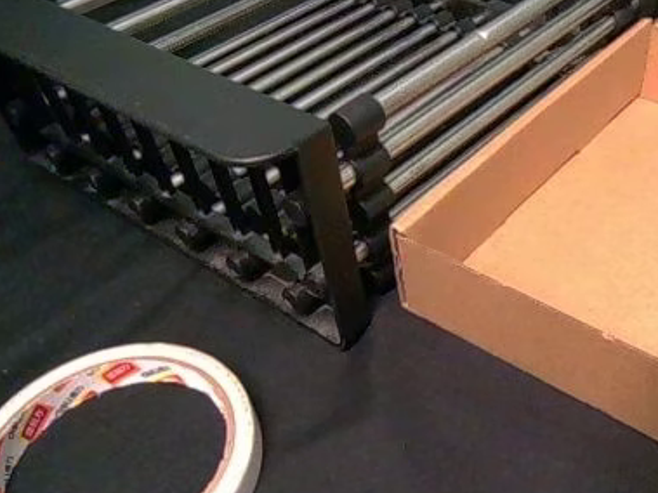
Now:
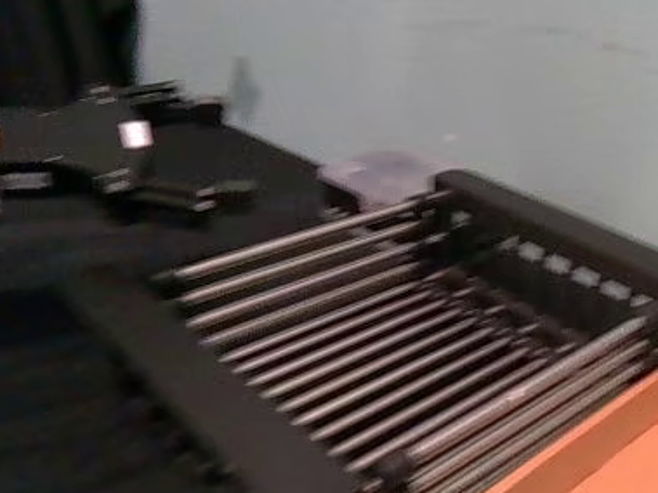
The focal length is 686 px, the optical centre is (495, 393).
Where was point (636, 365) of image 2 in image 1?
[611, 17]
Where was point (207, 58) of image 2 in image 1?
out of view
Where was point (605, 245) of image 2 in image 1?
out of view
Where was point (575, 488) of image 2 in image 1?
[560, 169]
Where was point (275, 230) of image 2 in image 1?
out of view
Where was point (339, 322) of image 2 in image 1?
[256, 39]
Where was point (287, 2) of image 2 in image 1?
out of view
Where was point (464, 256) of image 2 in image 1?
out of view
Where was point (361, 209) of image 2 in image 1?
out of view
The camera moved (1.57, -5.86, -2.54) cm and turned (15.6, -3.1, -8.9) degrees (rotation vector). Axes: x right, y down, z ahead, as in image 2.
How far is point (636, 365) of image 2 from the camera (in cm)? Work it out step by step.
Same point in image 1: (611, 17)
Lens distortion: small
With the camera's turn undone = (611, 17) rotated by (-15.6, 3.1, 8.9) degrees = (675, 252)
Parallax in y = 252 - 365 = -113 px
Pixels from centre = 252 - 393 = -141 px
Depth = (focal length * move down - pixels from centre * move ahead) / parallax = (686 * (-5.86) - (-141) * (-2.54)) / (-113) = (-4019.96 - 358.14) / (-113) = -4378.1 / (-113) = 38.7 cm
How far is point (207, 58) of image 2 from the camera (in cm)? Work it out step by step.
Same point in image 1: out of view, so can't triangulate
Depth ≈ 84.7 cm
